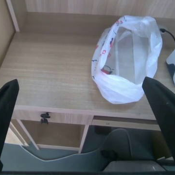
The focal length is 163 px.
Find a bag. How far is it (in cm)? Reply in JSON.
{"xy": [123, 53], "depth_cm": 57.9}
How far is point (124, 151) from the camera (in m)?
1.086
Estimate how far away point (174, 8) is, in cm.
67.1
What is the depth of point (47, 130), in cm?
103.6
